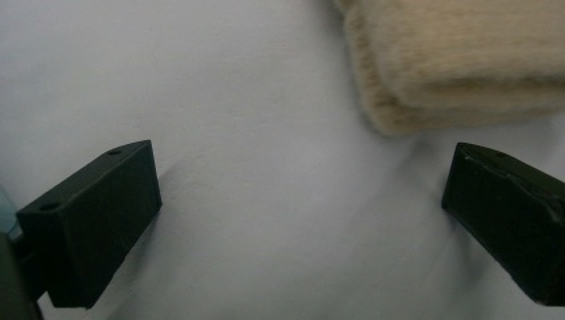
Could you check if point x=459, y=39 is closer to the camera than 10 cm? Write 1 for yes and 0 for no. 1
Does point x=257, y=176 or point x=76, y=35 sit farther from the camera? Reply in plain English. That's point x=76, y=35.
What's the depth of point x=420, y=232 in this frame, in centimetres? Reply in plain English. Around 9.4 cm.
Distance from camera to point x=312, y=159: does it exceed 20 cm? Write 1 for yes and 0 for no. 0
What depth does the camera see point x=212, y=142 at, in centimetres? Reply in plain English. Around 10.5 cm.
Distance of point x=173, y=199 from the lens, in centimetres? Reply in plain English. That's 9.7 cm.
